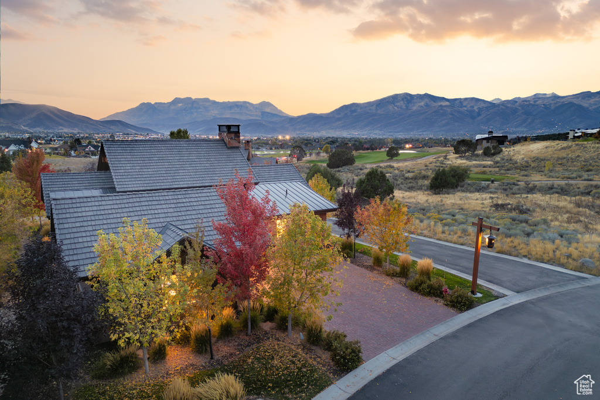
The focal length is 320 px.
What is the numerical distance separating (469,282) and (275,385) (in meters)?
12.0

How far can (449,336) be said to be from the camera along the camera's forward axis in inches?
470

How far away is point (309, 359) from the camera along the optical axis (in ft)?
35.3

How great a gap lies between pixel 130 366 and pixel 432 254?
18491mm

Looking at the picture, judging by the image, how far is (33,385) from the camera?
9.47 m

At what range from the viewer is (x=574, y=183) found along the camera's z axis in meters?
45.7

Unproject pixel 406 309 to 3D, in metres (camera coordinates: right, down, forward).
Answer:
(4.76, 4.89, 14.08)

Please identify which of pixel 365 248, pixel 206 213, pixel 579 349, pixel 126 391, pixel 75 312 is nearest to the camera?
pixel 75 312

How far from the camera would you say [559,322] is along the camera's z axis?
12742 millimetres

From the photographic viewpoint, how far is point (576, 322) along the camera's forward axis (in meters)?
12.7

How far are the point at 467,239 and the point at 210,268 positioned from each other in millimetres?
21231

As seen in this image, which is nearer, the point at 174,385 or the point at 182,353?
the point at 174,385

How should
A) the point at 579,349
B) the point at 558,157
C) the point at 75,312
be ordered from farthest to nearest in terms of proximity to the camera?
the point at 558,157, the point at 579,349, the point at 75,312

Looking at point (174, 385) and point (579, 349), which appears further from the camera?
point (579, 349)

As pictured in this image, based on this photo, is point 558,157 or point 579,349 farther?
point 558,157

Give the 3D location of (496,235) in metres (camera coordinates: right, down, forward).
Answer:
(14.58, 2.63, 23.47)

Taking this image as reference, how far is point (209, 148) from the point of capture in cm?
2556

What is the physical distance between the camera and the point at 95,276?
10.2 meters

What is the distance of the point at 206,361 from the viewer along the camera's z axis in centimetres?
1066

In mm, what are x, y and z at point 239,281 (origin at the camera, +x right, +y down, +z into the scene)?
(-2117, 2882, 11156)

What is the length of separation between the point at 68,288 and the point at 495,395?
468 inches

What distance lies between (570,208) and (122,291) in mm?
41516

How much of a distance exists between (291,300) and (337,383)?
296cm
